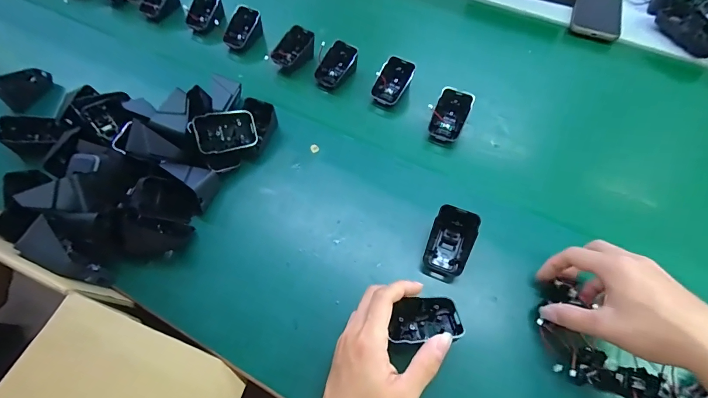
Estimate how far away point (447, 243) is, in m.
0.361
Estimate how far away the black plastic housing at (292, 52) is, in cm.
55.1
